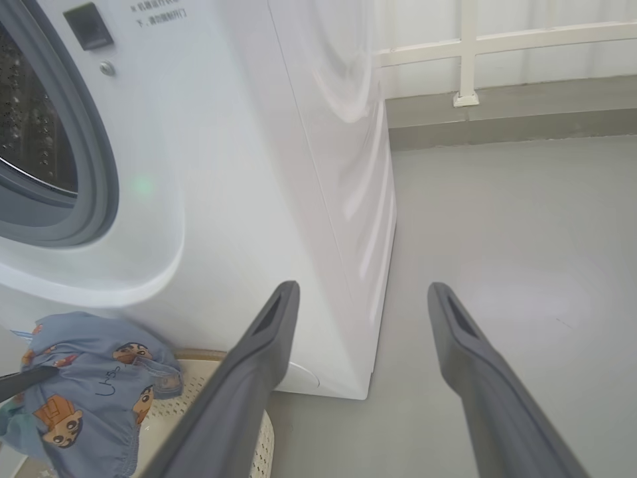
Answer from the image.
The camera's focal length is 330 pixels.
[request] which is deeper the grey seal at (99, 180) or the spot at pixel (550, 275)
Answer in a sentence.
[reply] Between the grey seal at (99, 180) and the spot at pixel (550, 275), the greater distance from the camera belongs to the spot at pixel (550, 275).
